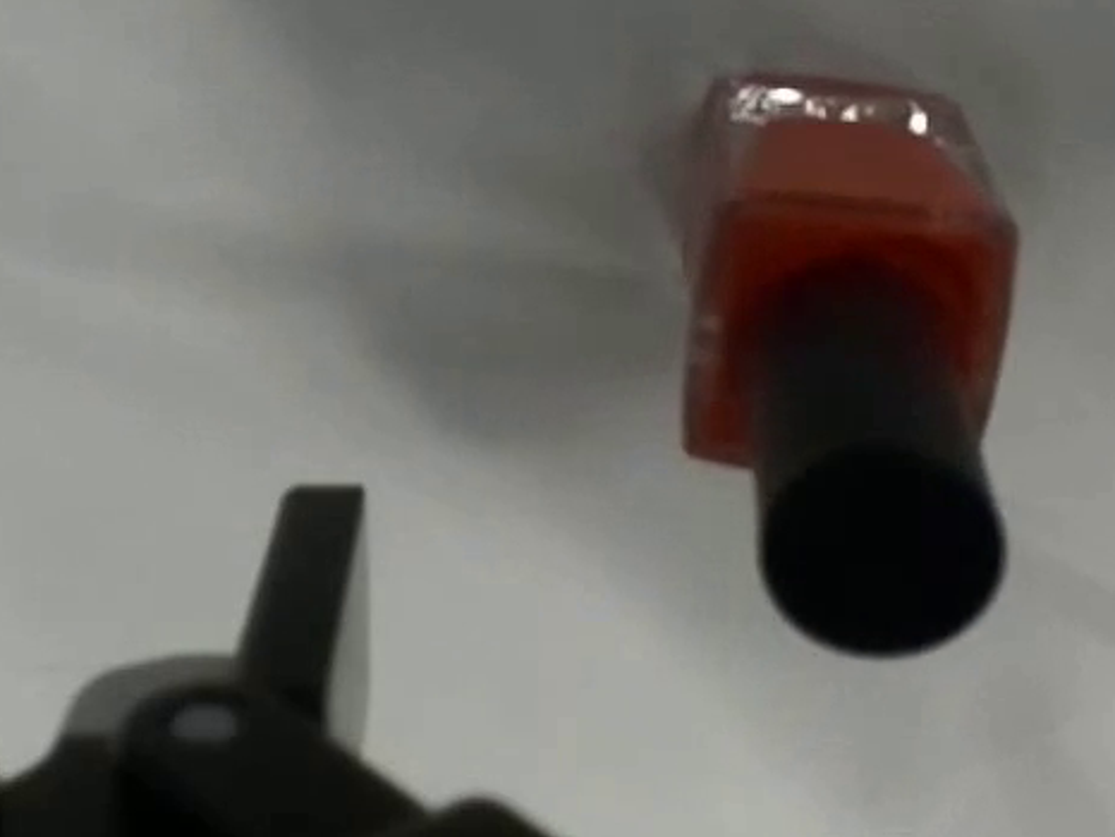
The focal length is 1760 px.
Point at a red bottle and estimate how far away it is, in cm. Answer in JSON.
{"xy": [845, 221], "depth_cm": 15.4}
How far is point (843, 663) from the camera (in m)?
0.217
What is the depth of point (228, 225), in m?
0.205
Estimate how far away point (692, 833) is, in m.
0.229
